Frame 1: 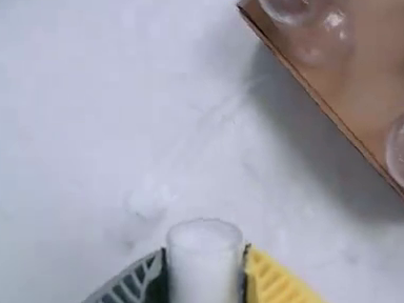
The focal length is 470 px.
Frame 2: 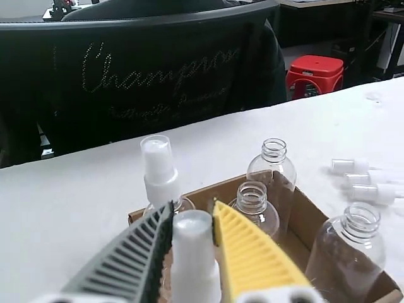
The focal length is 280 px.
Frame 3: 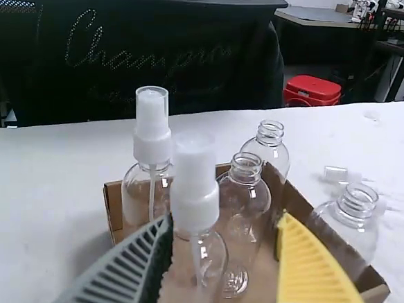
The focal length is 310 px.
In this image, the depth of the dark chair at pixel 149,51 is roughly 51.7cm.
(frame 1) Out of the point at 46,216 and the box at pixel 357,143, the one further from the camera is the point at 46,216.
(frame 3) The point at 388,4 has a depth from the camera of 195.6cm.
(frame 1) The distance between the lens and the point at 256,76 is 31.4cm.
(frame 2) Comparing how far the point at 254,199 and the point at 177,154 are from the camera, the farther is the point at 177,154.
